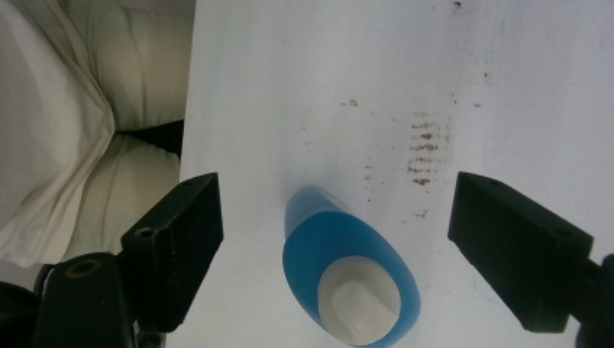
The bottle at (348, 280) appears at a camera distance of 11.6 centimetres.
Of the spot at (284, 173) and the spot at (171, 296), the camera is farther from the spot at (284, 173).
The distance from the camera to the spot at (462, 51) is 31.4 centimetres.
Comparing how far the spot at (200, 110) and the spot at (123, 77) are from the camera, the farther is the spot at (123, 77).
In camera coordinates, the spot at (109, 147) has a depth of 44.8 centimetres.
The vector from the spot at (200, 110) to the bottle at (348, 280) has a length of 24.8 centimetres.
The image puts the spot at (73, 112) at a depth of 37.8 centimetres.
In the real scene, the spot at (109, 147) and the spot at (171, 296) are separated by 45.9 centimetres, point to point.
